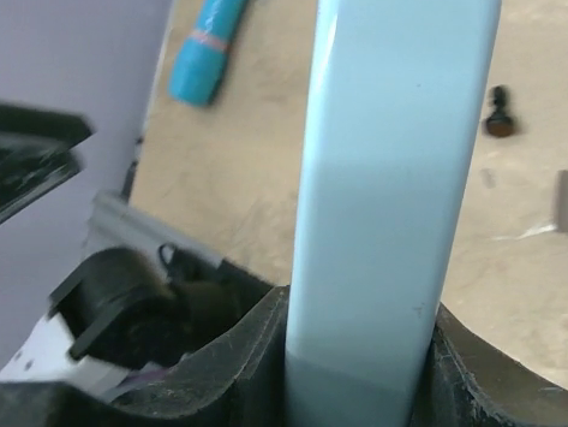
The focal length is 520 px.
The camera is separated from the spot at column 180, row 249 by 0.56 meters.
The camera is separated from the spot at column 502, row 52 by 0.34 meters.
The camera is separated from the spot at column 412, row 28 by 0.08 meters.
The camera is separated from the spot at column 223, row 414 by 0.07 meters.
The camera is separated from the spot at column 393, row 111 by 0.08 meters.
